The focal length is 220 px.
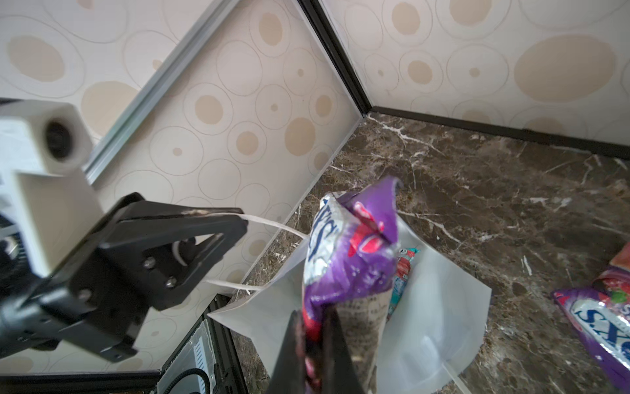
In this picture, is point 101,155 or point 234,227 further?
point 101,155

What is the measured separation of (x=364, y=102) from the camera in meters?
0.696

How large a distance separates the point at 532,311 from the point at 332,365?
1.240ft

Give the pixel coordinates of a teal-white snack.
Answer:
[403, 269]

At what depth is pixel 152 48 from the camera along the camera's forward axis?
0.407m

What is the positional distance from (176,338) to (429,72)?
960 mm

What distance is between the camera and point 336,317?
0.082 metres

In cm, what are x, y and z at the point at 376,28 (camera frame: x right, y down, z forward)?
(13.5, -33.3, 47.0)

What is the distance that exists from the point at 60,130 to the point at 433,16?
499 millimetres

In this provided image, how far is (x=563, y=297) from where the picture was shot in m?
0.265

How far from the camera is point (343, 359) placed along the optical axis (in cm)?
6.6

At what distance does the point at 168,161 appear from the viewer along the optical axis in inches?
19.32

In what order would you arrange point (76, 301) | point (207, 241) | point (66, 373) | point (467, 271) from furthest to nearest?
point (66, 373), point (467, 271), point (207, 241), point (76, 301)

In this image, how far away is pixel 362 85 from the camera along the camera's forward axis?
659 millimetres

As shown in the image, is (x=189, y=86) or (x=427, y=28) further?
(x=189, y=86)

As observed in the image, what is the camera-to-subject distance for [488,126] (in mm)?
459

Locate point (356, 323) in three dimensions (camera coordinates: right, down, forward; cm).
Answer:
(1.5, 4.3, 7.9)

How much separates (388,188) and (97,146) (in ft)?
1.766
